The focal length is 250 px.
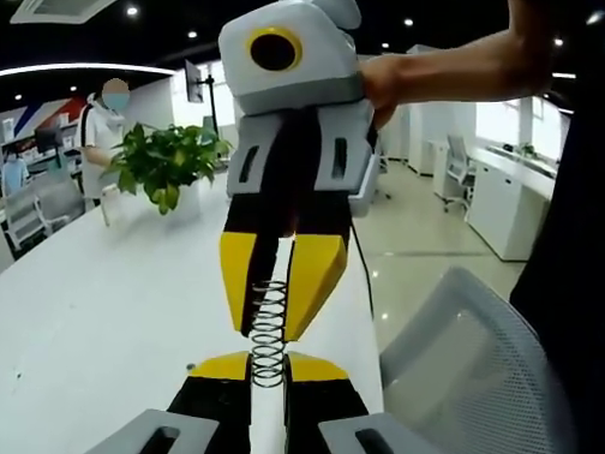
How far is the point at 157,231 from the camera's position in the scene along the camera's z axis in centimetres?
69.7

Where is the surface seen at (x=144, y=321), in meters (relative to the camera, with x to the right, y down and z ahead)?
(-0.274, 0.166, 0.361)

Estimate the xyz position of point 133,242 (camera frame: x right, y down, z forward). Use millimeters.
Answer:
(-497, 41, 633)

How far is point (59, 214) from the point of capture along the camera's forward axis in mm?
1275

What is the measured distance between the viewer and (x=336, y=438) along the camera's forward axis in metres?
0.047

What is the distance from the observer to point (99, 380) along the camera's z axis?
0.761 feet

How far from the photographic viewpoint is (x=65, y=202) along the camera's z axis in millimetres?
1387

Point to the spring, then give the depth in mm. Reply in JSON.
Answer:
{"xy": [270, 322], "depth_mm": 105}

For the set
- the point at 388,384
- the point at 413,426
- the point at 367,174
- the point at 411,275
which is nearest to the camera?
the point at 367,174

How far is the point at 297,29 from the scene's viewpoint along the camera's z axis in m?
0.093

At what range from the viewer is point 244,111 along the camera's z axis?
0.143 metres

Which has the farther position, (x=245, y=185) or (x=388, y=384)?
(x=388, y=384)

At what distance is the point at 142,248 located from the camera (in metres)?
0.600

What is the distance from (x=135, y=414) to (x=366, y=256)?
1.943 m

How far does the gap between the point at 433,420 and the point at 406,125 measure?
5.573m

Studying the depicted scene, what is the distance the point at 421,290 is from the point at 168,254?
159.7 centimetres

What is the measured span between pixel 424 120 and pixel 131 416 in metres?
4.959

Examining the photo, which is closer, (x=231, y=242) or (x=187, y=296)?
(x=231, y=242)
